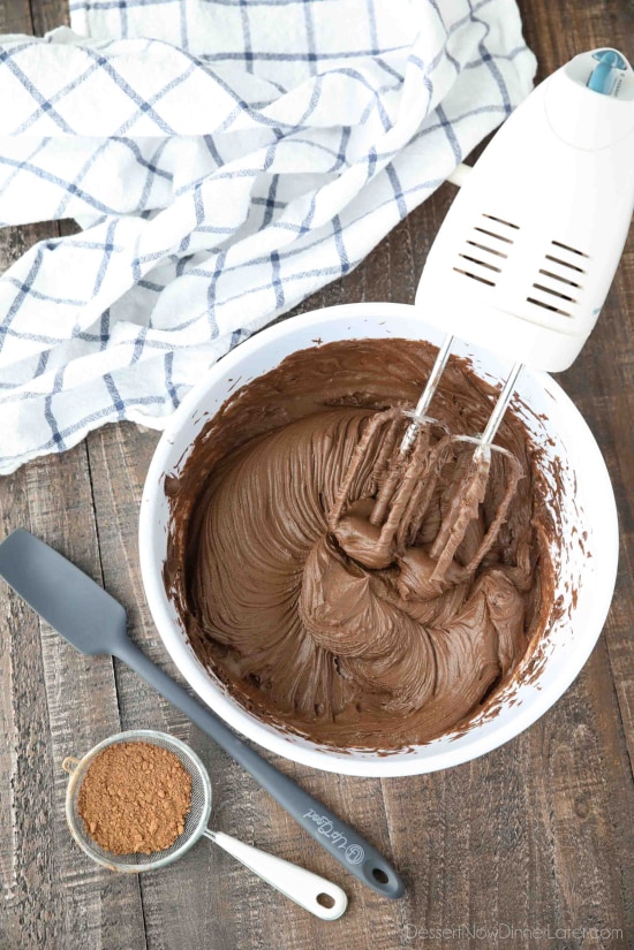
Q: Find the real distance, not the image one, between the cocoa powder at [135, 798] and the white mixing bowl at [572, 556]. Use centimetres.
A: It's about 26.2 centimetres.
Q: What's the depth to the chocolate frosting at [333, 575]? Use centimetres.
A: Somewhere near 63.7 centimetres.
Q: What's the depth to the cocoa powder at [135, 798]? Use centimetres.
A: Close to 66.6 centimetres.
Q: I'd like to know the distance between the fine mesh sieve at [194, 830] and the chocolate frosting at [333, 575]. Use centimetres.
A: Approximately 15.6 centimetres.
Q: depth from camera for the white mixing bowl at [572, 556]
Use centimetres.
A: The depth is 63.5 centimetres.
Q: Is the fine mesh sieve at [194, 830] more distant from the camera than 100 centimetres? Write 1 for yes and 0 for no.
A: 0
Q: How far back from the lens is the point at [158, 340]? Use centimetres.
A: About 66.3 centimetres.
